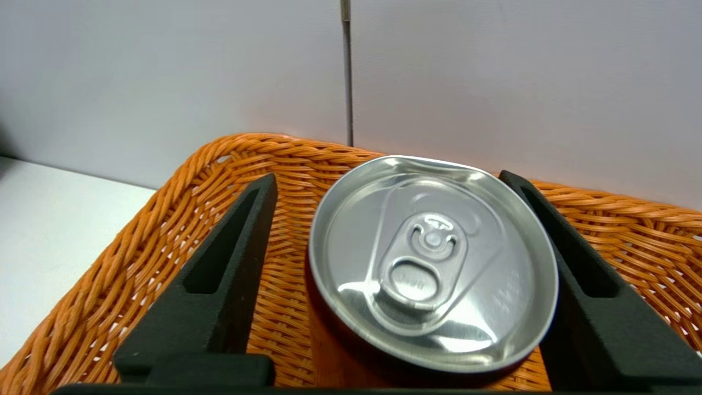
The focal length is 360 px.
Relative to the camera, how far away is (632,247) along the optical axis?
0.18 metres

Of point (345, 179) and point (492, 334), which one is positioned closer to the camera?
point (492, 334)

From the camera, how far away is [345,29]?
0.17 meters

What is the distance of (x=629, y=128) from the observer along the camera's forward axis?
16.2 centimetres

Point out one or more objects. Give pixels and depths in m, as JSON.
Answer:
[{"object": "can", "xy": [433, 263], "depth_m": 0.079}]

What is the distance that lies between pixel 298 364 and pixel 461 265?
16.0 centimetres

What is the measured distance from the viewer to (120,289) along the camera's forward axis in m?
0.17

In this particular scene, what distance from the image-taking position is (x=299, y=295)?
235 millimetres

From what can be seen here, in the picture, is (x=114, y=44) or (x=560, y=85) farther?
(x=114, y=44)

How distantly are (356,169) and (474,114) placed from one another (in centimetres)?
10.9

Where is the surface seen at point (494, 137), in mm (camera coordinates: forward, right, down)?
(184, 73, -32)

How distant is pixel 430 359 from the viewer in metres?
0.07

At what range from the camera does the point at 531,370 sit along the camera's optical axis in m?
0.20

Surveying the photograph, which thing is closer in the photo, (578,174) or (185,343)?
(185,343)

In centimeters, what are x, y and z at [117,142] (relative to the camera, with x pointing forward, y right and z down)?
(28.6, -19.1, -4.7)

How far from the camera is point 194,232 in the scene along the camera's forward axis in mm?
202

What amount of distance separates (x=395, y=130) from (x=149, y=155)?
208mm

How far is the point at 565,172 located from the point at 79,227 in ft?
1.17
